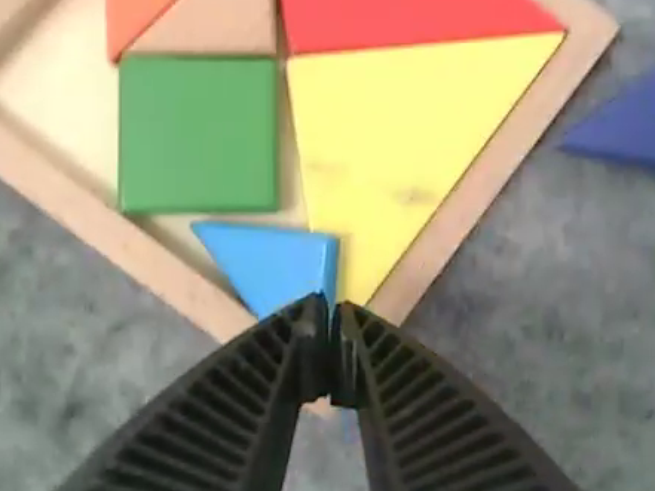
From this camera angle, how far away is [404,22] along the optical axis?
0.157 metres

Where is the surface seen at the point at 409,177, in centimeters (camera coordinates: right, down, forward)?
(1.9, -1.6, 15.7)

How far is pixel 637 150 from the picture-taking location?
0.161 meters

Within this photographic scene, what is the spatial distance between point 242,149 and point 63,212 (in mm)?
42

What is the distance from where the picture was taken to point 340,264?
0.156 m

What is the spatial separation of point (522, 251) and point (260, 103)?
0.074 m

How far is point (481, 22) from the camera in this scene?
15.8cm

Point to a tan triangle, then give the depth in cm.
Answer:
(214, 15), 15.4 cm

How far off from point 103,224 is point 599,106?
0.410 feet

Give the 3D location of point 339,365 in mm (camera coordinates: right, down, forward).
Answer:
(2, 21, 119)

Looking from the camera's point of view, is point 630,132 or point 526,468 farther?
point 630,132

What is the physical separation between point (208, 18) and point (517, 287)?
0.099 m

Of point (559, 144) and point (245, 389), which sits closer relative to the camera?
point (245, 389)

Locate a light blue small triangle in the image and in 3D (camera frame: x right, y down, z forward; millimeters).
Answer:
(274,263), at (-12, 4, 154)

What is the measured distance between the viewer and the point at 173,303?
153 mm

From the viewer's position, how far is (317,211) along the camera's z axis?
15.6 centimetres

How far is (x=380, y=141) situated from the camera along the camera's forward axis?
0.157 meters

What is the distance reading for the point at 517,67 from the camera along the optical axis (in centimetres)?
15.9
